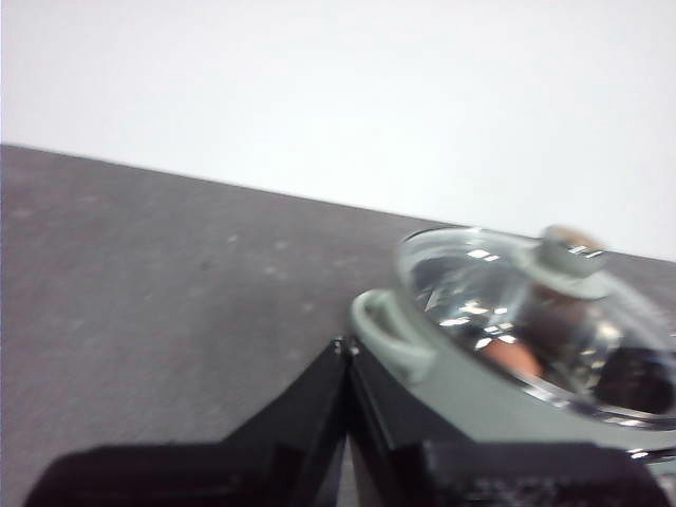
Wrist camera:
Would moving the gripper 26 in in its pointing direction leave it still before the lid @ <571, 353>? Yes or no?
No
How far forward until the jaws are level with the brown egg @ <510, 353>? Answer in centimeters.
23.3 cm along the approach axis.
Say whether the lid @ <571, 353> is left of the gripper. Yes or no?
No
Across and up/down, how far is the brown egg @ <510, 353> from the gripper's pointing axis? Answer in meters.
You'd move 0.133 m right and 0.141 m down.
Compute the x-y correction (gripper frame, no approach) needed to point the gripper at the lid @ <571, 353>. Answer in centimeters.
It's 20.3 cm right and 16.5 cm down.
